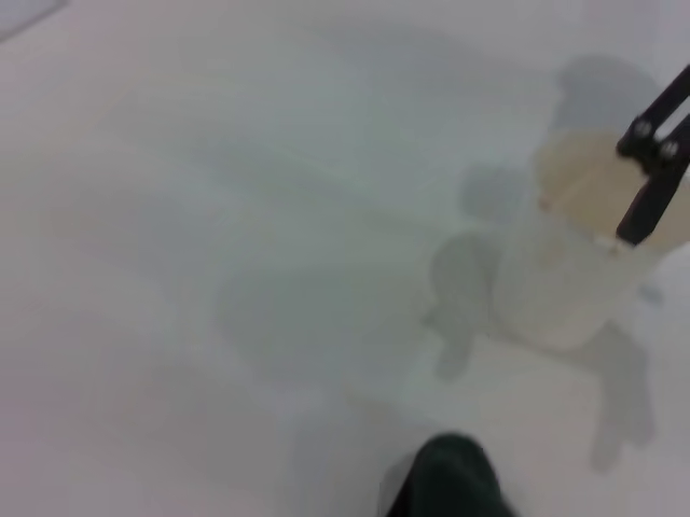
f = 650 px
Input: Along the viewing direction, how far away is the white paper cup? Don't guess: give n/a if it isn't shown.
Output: 9.7 inches.
